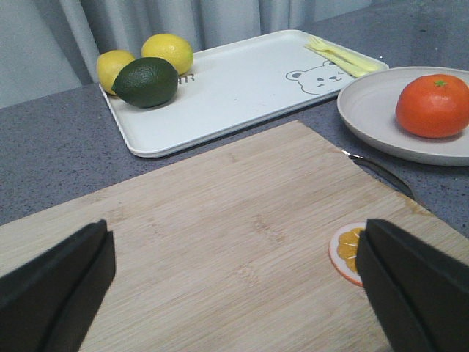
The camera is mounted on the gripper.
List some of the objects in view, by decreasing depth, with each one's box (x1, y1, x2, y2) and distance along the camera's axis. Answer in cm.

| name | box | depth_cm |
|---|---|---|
| yellow plastic fork | [309, 35, 381, 72] | 61.1 |
| yellow lemon | [141, 34, 193, 76] | 52.8 |
| yellow plastic fork | [305, 44, 369, 78] | 52.7 |
| white tray | [102, 30, 354, 158] | 52.2 |
| yellow lemon | [97, 50, 135, 95] | 50.0 |
| green avocado | [112, 57, 178, 108] | 45.7 |
| red tomato | [396, 74, 469, 138] | 35.9 |
| black knife | [341, 150, 416, 200] | 33.5 |
| wooden cutting board | [0, 122, 469, 352] | 27.4 |
| orange slice coaster | [328, 222, 366, 287] | 26.2 |

